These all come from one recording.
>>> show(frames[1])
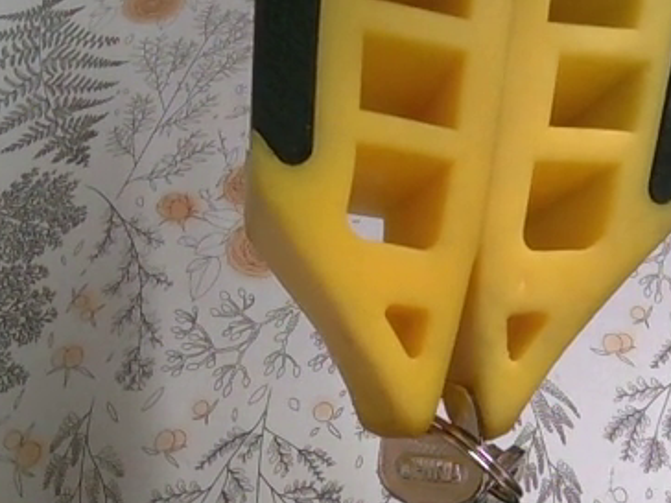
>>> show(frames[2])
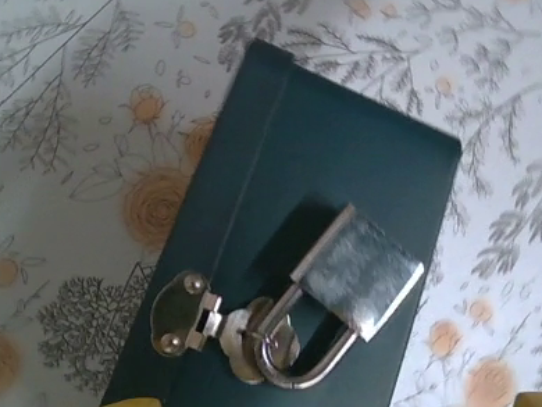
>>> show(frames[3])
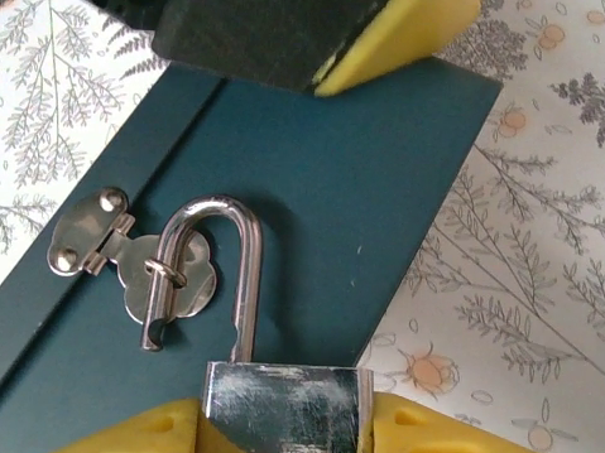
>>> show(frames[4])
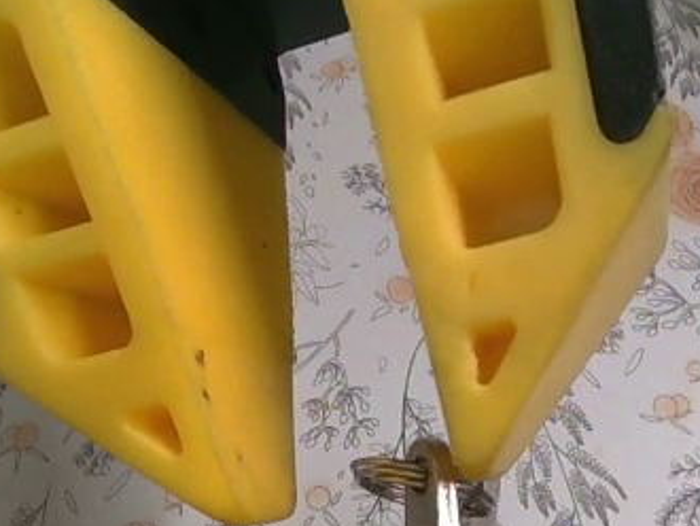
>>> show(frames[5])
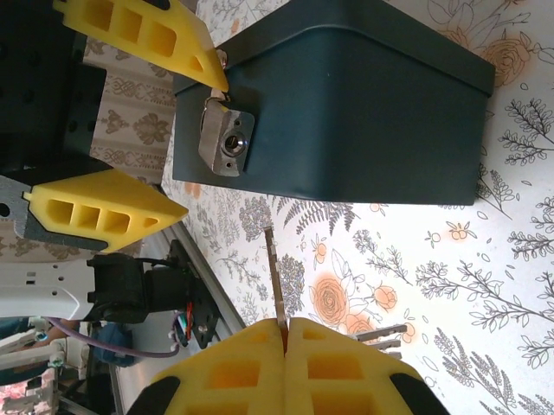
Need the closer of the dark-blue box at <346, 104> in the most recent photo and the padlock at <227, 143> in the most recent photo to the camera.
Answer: the dark-blue box
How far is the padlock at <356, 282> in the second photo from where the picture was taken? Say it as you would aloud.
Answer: fourteen centimetres
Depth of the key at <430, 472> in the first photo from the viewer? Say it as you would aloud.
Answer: nine centimetres
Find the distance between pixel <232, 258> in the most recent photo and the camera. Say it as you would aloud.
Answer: forty-three centimetres
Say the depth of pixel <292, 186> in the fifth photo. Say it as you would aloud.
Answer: thirteen centimetres
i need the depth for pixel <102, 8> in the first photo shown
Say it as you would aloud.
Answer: fifty centimetres
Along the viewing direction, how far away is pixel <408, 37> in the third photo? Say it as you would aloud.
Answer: ten centimetres
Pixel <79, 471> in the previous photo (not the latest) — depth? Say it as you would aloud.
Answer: thirty-two centimetres
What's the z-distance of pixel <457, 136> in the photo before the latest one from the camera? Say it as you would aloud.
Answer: seven centimetres
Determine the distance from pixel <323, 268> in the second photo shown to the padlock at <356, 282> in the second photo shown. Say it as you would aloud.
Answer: one centimetre
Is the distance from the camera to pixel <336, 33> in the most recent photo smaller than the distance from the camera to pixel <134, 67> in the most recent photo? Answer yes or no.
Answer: yes
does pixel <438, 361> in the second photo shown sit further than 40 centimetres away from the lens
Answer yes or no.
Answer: no
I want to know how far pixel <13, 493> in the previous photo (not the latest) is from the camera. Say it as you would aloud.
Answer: thirty-two centimetres
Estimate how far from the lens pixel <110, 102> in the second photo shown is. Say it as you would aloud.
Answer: twenty-nine centimetres
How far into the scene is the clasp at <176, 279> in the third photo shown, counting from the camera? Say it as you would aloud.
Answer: ten centimetres
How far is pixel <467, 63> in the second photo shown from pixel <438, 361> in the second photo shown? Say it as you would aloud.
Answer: eighteen centimetres
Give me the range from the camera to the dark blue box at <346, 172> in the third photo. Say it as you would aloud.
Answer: eleven centimetres
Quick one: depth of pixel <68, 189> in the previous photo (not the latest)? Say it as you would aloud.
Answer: nine centimetres
